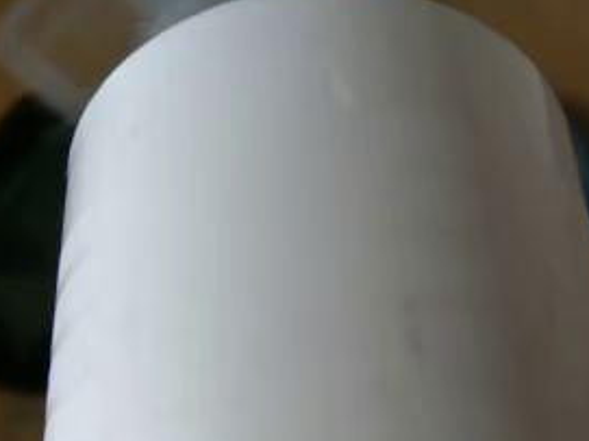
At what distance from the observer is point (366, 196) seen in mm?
72

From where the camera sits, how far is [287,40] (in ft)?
0.269

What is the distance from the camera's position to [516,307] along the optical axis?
71mm

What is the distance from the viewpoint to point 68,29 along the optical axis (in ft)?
2.183

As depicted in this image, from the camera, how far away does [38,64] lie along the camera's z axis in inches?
25.88

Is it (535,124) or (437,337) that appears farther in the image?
(535,124)

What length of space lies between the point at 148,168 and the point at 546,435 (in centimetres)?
5.1

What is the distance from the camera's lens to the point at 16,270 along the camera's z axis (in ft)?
0.957

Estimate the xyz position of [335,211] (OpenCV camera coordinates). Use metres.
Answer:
(0.004, -0.001, 0.071)

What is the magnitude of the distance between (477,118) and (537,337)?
2.6cm

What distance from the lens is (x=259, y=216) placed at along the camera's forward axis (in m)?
0.072

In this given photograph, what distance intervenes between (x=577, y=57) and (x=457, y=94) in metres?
0.372

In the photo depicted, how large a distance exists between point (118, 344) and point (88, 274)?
0.012 m

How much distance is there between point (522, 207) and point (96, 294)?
0.158ft

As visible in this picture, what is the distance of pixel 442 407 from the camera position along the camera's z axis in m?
0.063

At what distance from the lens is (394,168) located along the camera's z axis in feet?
0.243

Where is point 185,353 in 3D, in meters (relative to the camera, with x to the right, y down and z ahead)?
(-0.010, 0.013, 0.069)

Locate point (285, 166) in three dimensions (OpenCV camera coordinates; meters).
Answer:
(-0.001, -0.006, 0.074)

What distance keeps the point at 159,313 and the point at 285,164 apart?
2.0 centimetres
